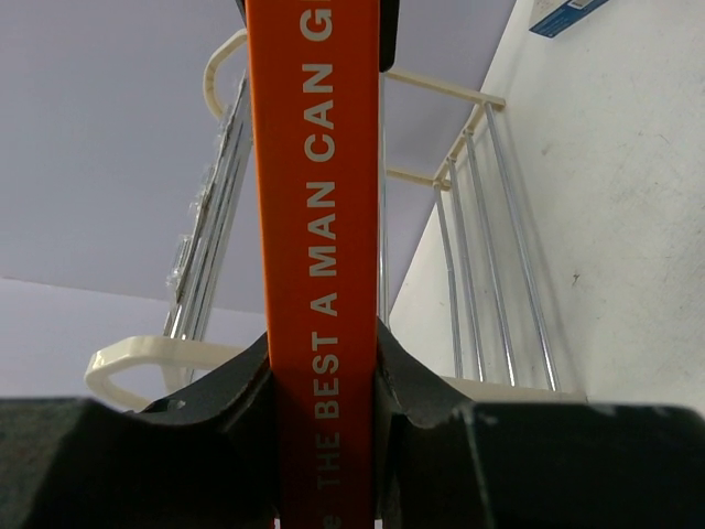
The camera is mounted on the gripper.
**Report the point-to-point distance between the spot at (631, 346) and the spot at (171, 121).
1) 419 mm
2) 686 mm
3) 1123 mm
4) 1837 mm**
2) 686 mm

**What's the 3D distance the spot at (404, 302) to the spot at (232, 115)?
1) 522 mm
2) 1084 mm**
1) 522 mm

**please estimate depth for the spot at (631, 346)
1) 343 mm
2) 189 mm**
1) 343 mm

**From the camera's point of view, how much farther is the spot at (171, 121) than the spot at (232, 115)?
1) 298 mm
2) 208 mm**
2) 208 mm

